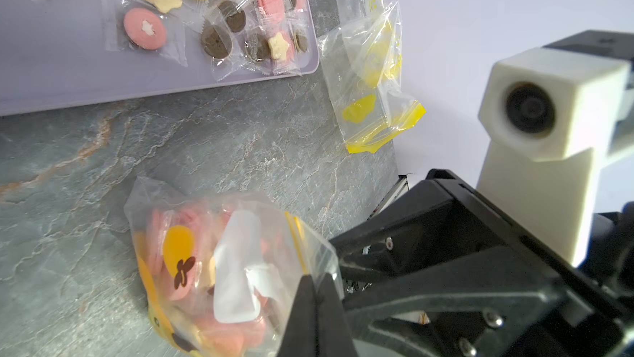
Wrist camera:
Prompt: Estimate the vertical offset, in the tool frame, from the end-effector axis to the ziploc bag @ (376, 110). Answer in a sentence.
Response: The gripper's vertical error to the ziploc bag @ (376, 110), expressed in its own frame, is 40 mm down.

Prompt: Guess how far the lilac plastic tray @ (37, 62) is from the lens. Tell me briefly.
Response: Roughly 159 mm from the viewpoint.

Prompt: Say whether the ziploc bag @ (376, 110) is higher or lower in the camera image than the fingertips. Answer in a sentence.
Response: The ziploc bag @ (376, 110) is higher in the camera image.

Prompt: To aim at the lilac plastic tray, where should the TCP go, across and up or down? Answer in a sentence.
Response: The move is 178 mm to the left and 64 mm up.

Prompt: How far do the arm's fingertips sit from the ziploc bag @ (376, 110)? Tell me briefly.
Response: Approximately 346 mm.

